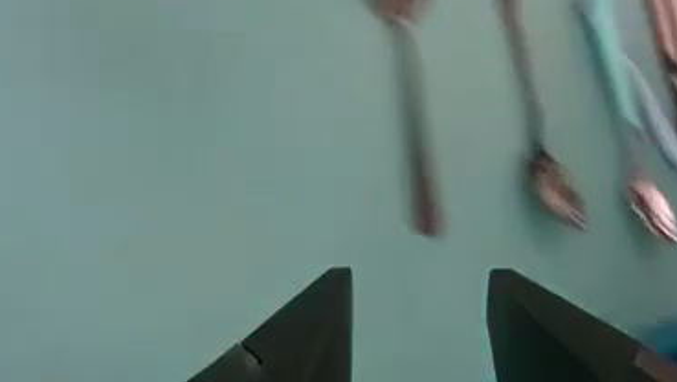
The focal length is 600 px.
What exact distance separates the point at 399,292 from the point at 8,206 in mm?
167

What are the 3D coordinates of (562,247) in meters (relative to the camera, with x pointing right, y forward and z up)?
(0.134, 0.349, -0.033)

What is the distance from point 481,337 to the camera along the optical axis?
0.991 ft

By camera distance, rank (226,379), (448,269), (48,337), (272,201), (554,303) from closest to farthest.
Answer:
(226,379)
(554,303)
(48,337)
(272,201)
(448,269)

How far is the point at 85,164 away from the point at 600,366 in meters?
0.206

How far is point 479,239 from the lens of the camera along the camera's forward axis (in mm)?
319

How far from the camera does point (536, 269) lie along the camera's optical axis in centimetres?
33.4

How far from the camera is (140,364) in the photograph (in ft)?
0.721

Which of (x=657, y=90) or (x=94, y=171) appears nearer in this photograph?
(x=94, y=171)

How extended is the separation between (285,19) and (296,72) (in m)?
0.028

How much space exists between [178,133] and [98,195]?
0.042 meters

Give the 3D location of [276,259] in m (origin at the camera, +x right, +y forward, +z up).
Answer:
(-0.026, 0.256, -0.029)

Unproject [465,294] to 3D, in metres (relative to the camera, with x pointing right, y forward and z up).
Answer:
(0.065, 0.304, -0.053)

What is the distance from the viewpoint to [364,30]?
314mm

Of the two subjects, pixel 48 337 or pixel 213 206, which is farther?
pixel 213 206

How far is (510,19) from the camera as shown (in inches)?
14.93

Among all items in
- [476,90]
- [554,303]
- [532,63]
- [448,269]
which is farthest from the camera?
[532,63]

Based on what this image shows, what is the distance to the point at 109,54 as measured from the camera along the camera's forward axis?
0.798ft

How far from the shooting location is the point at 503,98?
357mm

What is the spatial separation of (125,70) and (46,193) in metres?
0.059

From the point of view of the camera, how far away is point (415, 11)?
33.4 cm

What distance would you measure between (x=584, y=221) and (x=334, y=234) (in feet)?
0.583

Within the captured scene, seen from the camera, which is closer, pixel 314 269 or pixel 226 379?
pixel 226 379
